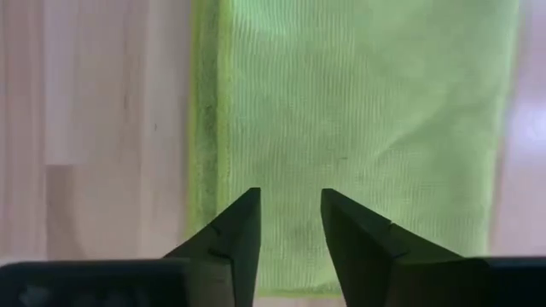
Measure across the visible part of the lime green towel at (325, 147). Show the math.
Actual span: about 16.1 cm
Edge pixels: (191, 147), (497, 147)
Span in pixels = 497 - 191 = 306 px
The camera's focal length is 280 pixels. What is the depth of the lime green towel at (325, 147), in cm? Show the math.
Depth = focal length * actual span / span in pixels = 280 * 16.1 / 306 = 14.7 cm
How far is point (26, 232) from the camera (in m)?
0.13
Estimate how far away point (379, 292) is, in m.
0.06
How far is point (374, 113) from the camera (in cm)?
14.0
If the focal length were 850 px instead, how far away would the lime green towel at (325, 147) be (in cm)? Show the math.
Depth = focal length * actual span / span in pixels = 850 * 16.1 / 306 = 44.7 cm
